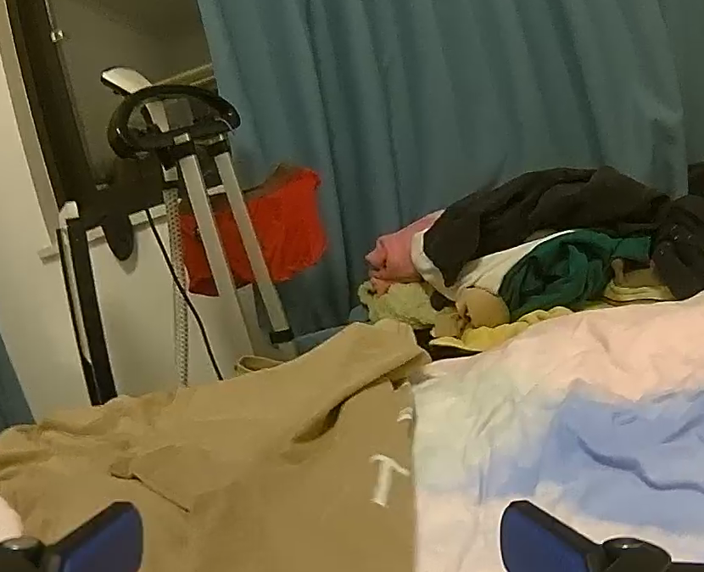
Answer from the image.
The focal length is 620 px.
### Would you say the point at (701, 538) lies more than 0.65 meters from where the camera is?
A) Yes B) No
B) No

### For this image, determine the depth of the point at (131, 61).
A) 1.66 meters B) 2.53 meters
A) 1.66 meters

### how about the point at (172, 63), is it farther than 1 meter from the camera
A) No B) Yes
B) Yes

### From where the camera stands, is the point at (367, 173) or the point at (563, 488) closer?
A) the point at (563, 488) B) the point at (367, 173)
A) the point at (563, 488)

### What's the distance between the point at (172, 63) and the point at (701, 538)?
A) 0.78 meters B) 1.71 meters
B) 1.71 meters

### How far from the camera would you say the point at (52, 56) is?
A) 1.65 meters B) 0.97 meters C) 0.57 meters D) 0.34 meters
A) 1.65 meters

